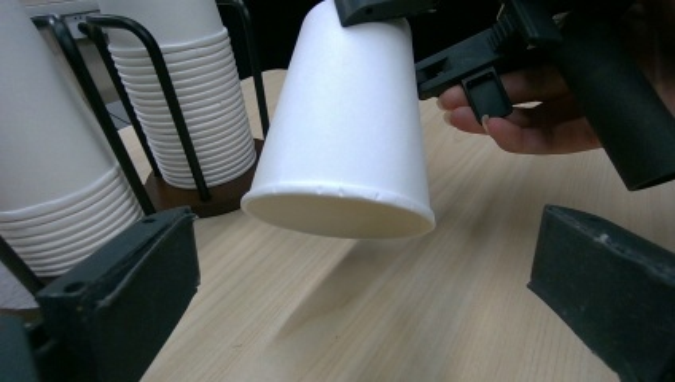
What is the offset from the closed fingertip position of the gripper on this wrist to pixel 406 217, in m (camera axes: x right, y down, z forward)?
(0.015, 0.002, 0.008)

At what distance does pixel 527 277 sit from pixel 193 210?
21.1 centimetres

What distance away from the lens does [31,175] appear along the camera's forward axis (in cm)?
16.2

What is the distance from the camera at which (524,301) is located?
0.566 feet

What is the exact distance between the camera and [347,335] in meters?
0.163

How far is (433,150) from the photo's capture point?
305mm

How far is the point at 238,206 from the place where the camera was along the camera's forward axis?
246 mm

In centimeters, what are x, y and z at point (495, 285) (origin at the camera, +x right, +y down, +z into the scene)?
(8.3, 5.0, 18.2)

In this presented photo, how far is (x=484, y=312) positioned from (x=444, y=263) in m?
0.035

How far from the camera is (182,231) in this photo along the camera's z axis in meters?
0.082

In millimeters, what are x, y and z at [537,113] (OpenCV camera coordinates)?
(108, -42, 186)

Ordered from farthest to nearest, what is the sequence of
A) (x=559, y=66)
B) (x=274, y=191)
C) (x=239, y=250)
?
1. (x=239, y=250)
2. (x=559, y=66)
3. (x=274, y=191)

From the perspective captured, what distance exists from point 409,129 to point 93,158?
0.166 meters

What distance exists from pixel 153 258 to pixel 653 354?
9.5cm

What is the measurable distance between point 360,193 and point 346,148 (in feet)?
0.053

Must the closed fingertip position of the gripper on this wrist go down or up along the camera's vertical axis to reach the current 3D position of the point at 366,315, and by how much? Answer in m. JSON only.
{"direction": "down", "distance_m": 0.054}

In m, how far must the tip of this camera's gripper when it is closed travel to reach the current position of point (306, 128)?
0.036

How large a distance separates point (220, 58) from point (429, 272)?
18.4cm

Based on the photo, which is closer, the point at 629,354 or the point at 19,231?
the point at 629,354

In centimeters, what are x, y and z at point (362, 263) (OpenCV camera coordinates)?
(1.4, 4.2, 20.0)

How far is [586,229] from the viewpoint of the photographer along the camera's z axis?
7.2 cm

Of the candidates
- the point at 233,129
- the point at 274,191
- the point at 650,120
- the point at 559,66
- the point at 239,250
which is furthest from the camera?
the point at 233,129

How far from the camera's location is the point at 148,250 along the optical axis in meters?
0.069

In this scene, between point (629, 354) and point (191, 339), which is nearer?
point (629, 354)

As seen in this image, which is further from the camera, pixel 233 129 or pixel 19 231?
pixel 233 129

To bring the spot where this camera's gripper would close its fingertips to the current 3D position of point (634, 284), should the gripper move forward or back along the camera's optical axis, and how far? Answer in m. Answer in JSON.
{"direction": "back", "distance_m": 0.051}

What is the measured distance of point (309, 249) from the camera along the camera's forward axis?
0.695 ft
